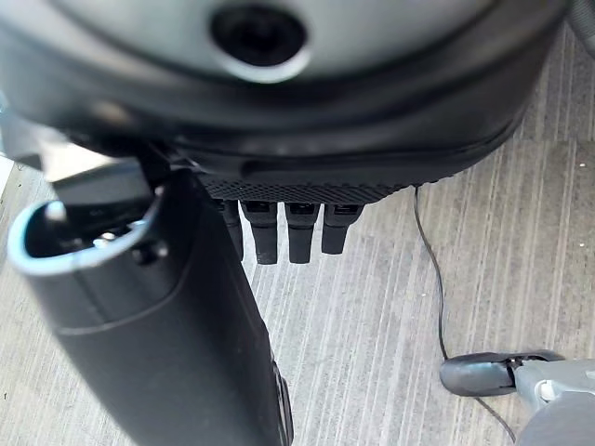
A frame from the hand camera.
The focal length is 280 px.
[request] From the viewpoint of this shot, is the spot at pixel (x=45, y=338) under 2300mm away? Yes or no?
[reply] yes
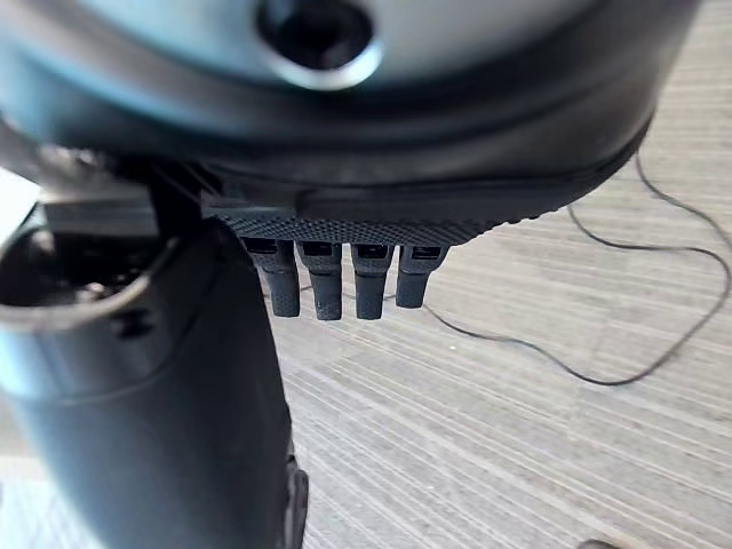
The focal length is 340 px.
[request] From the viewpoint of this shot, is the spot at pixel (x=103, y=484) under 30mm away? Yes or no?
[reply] no
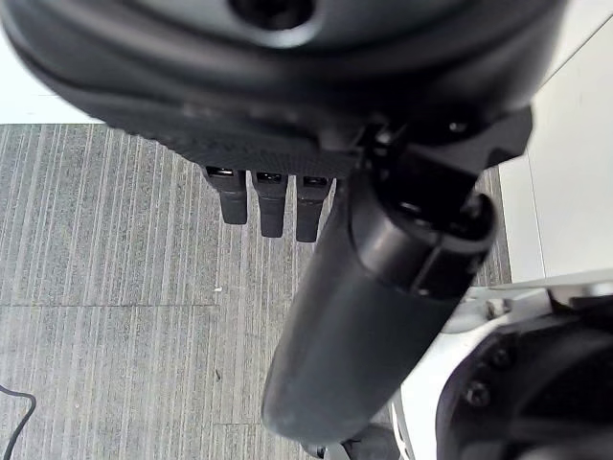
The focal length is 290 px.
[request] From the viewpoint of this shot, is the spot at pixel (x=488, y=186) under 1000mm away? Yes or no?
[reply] yes
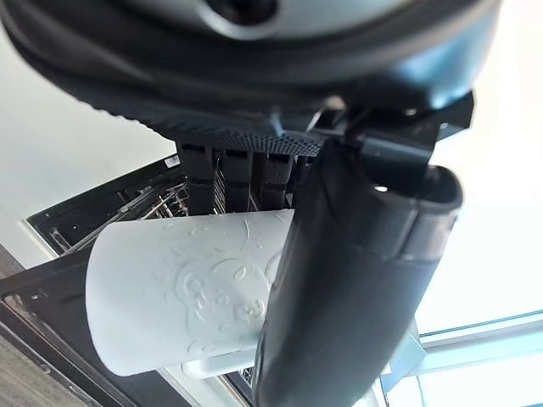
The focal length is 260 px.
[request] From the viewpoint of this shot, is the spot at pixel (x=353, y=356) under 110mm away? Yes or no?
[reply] yes
